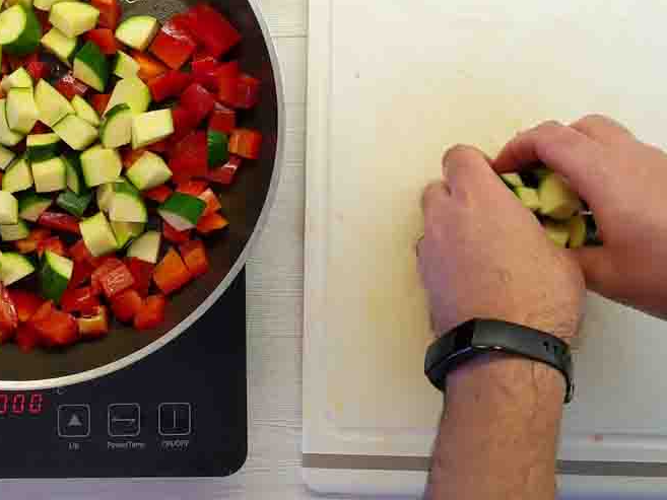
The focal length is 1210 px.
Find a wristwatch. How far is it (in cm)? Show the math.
Pixel: (496, 342)
Endpoints: (428, 348), (569, 350)
Apparent size = √((569 − 428)² + (350 − 348)²) = 141 px
True size ≈ 7.0 cm
Distance = focal length × true size ÷ apparent size = 1210 × 7.0 ÷ 141 = 60.1 cm
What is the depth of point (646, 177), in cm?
60.4
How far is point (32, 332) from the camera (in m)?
0.666
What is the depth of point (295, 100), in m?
0.706
